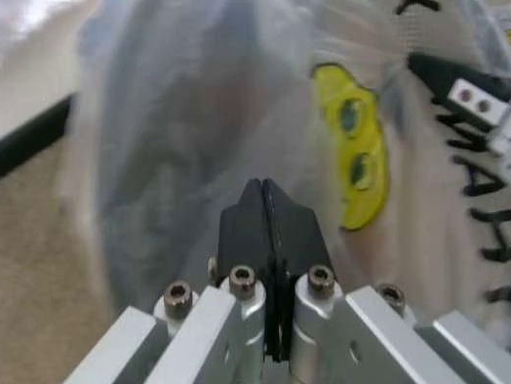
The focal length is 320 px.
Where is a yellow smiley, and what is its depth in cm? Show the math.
Position in the image: (347, 104)
Opposite edges: (336, 147), (383, 138)
Size in the image = sqrt((383 - 336)^2 + (147 - 138)^2) = 48 px
True size: about 3.2 cm
Distance = focal length * true size / size in the image = 320 * 3.2 / 48 = 21.3 cm
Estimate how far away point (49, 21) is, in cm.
35.0
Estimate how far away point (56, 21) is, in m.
0.36
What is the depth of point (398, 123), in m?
0.22
